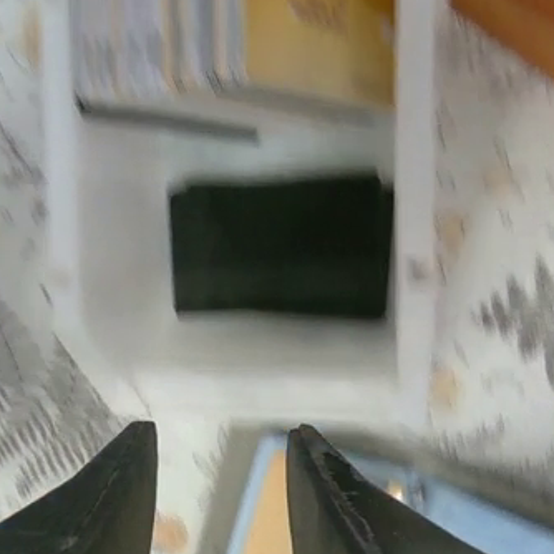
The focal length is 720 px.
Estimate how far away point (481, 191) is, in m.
0.269
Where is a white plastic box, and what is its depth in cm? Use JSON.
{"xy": [244, 367], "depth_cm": 25.9}
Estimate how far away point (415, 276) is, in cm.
20.3
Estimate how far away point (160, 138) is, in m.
0.270
